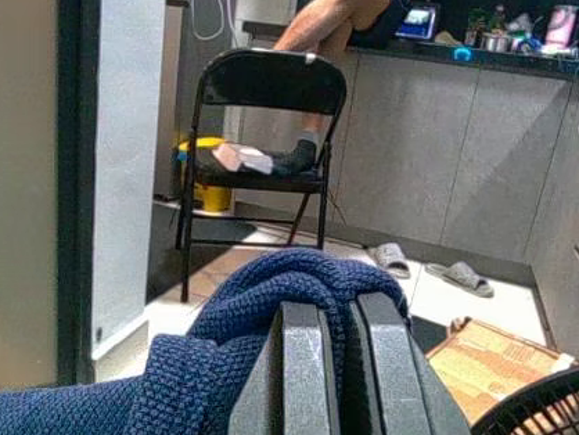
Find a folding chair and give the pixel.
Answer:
[256,137]

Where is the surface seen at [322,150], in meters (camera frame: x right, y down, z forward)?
(0.095, -0.199, 1.679)

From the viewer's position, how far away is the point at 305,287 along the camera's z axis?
0.104 meters

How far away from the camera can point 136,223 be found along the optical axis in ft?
3.825

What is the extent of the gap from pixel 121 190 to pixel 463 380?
72.7 cm

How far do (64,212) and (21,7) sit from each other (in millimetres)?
339

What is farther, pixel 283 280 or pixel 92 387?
pixel 92 387

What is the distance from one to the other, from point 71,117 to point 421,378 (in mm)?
963

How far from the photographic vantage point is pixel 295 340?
0.277 feet

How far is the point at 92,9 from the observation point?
0.914 meters

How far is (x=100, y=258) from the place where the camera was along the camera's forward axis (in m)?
1.067

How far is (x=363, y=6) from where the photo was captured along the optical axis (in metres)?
1.680

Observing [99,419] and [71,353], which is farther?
[71,353]

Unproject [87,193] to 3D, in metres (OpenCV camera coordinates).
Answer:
(-0.359, -0.043, 0.991)

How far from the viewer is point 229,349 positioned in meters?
0.104

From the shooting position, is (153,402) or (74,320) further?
(74,320)

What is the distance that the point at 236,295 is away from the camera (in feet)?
0.372
